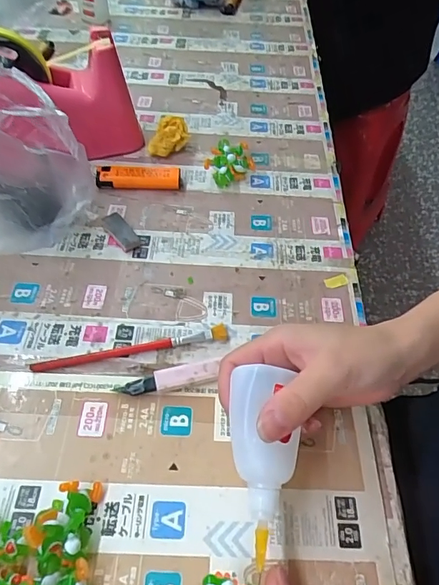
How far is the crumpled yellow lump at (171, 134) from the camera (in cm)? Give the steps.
Edge pixels: (166, 115), (165, 158)
True span across the view ≈ 4.4 cm
Span in pixels = √((166 − 165)² + (158 − 115)²) = 43 px
Focal length ≈ 450 px
Distance = focal length × true span ÷ span in pixels = 450 × 4.4 ÷ 43 = 46.0 cm
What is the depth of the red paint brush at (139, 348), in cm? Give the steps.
Edge pixels: (31, 372), (227, 330)
True span across the view ≈ 14.7 cm
Span in pixels = √((227 − 31)² + (372 − 330)²) = 200 px
Distance = focal length × true span ÷ span in pixels = 450 × 14.7 ÷ 200 = 33.1 cm
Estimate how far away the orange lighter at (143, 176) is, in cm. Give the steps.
Edge pixels: (95, 177), (181, 178)
True span across the view ≈ 8.2 cm
Span in pixels = √((181 − 95)² + (178 − 177)²) = 86 px
Distance = focal length × true span ÷ span in pixels = 450 × 8.2 ÷ 86 = 42.9 cm
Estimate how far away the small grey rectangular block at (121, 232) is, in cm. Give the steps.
Edge pixels: (106, 215), (136, 248)
True span across the view ≈ 3.9 cm
Span in pixels = √((136 − 106)² + (248 − 215)²) = 45 px
Distance = focal length × true span ÷ span in pixels = 450 × 3.9 ÷ 45 = 39.0 cm
